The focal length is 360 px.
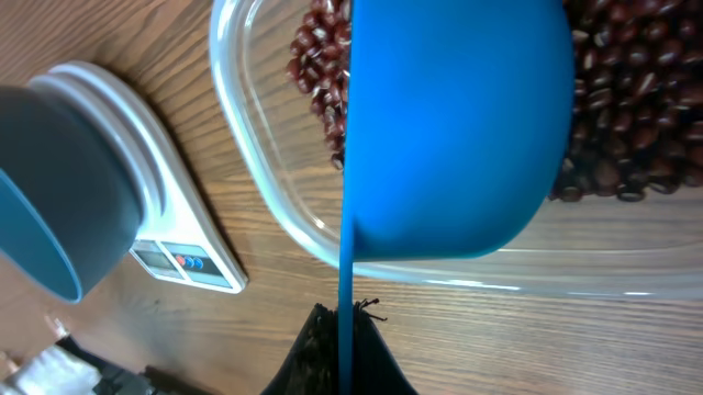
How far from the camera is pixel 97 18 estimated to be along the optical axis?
25.4cm

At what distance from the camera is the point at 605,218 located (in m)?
0.157

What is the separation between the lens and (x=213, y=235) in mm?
298

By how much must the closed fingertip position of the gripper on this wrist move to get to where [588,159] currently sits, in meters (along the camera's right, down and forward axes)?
(0.076, -0.046, 0.017)

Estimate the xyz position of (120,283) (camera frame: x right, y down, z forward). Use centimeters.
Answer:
(-33.5, 12.9, 51.9)

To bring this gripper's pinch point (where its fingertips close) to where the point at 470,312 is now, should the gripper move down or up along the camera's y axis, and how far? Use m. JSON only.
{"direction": "down", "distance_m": 0.038}

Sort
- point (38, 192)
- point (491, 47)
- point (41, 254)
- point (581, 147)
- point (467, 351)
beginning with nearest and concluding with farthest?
point (491, 47)
point (581, 147)
point (38, 192)
point (467, 351)
point (41, 254)

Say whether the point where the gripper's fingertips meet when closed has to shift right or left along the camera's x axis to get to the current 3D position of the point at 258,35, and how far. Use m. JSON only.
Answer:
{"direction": "left", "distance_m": 0.049}

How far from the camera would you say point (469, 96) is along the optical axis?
0.090 meters

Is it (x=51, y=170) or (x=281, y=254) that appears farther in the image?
(x=281, y=254)

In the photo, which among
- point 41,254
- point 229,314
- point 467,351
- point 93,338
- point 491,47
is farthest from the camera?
point 93,338

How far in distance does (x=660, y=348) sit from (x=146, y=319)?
1.982 feet

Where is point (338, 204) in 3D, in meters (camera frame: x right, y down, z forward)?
(-0.006, 0.006, 0.231)

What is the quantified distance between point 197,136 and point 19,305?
3.189 ft

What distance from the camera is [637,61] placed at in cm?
9.6

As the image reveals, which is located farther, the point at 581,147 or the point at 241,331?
the point at 241,331

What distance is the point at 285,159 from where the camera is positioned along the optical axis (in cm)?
23.3

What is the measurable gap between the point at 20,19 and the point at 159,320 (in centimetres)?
39.7

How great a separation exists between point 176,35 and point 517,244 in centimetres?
23.9

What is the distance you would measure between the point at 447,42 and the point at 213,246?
26.3cm

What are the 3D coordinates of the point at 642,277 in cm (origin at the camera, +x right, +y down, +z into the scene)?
(13.4, 3.7, 16.1)

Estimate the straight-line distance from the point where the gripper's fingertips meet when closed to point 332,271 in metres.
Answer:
0.174

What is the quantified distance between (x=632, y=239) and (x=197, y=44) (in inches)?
10.07

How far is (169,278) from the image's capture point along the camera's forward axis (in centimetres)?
38.3

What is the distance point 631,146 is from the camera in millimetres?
103

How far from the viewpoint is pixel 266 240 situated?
11.38 inches

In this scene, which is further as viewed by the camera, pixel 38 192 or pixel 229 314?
pixel 229 314
